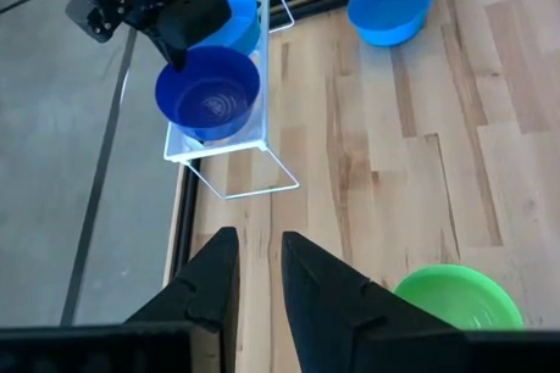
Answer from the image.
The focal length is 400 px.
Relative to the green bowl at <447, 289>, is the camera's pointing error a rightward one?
no
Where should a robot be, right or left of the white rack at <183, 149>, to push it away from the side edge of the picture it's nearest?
left
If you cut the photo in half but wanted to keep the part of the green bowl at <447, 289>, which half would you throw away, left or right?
left
